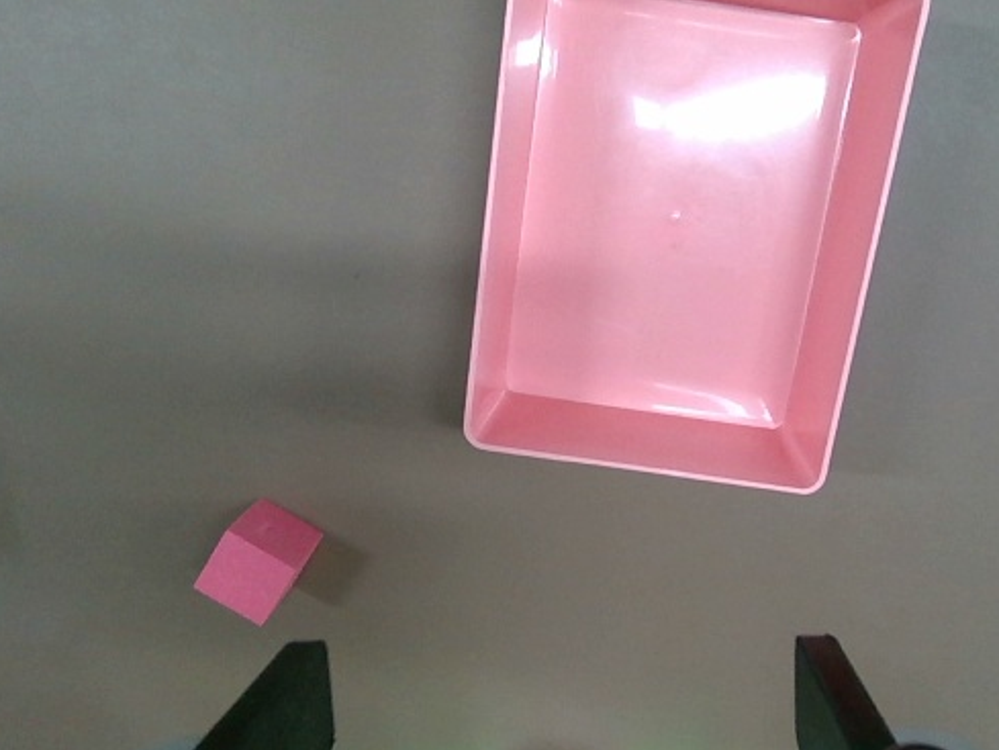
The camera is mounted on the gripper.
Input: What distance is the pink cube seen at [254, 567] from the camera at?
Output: Approx. 599mm.
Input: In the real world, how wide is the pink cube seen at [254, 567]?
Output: Approx. 65mm.
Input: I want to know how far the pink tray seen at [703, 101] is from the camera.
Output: Approx. 560mm.
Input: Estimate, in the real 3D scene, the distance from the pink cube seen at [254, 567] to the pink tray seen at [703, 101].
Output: Approx. 482mm.
